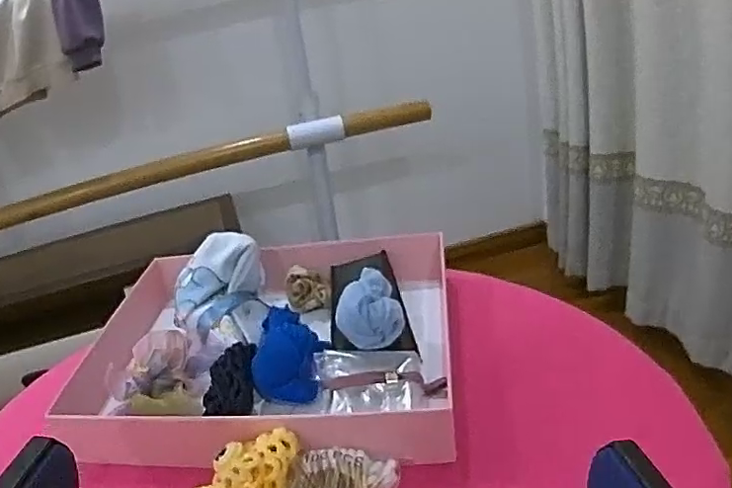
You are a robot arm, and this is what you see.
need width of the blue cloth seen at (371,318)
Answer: 5.3 cm
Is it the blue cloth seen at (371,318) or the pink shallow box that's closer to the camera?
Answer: the pink shallow box
